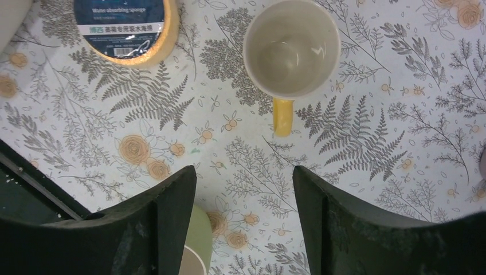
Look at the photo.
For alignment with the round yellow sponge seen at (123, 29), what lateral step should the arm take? 12.7cm left.
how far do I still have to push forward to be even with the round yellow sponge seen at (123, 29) Approx. 17.2cm.
